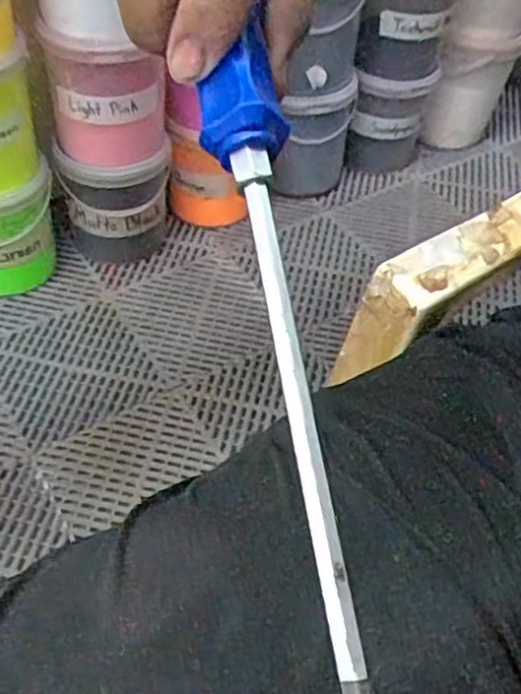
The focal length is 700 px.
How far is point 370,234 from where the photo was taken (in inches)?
44.71

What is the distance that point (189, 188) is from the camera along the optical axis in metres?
1.061

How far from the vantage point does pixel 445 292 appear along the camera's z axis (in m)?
0.403

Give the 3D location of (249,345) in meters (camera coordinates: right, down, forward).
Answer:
(-0.016, -0.002, 0.962)

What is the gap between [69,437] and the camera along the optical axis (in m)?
0.849

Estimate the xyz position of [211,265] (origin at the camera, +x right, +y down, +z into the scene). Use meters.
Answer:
(-0.075, -0.123, 1.056)

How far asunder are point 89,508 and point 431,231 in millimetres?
726

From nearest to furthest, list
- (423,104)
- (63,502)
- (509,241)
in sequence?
(509,241) < (63,502) < (423,104)

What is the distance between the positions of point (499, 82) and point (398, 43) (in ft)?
0.848

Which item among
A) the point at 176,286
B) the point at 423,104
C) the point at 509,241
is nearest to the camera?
the point at 509,241

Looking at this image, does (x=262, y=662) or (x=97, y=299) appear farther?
(x=97, y=299)

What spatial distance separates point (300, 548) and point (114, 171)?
30.96 inches

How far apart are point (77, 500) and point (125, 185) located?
0.431m

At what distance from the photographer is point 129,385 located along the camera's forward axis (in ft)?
2.964

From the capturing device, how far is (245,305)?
1.004 metres

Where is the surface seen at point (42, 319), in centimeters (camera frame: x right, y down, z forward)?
(-30.5, -3.8, 96.8)

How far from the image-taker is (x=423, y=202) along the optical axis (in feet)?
3.926

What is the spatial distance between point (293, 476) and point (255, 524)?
3.2 cm

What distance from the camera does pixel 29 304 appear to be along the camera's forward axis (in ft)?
3.246

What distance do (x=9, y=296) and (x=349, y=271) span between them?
0.503 meters

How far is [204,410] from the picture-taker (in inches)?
34.75

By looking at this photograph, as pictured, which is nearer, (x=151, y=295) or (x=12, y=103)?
(x=12, y=103)
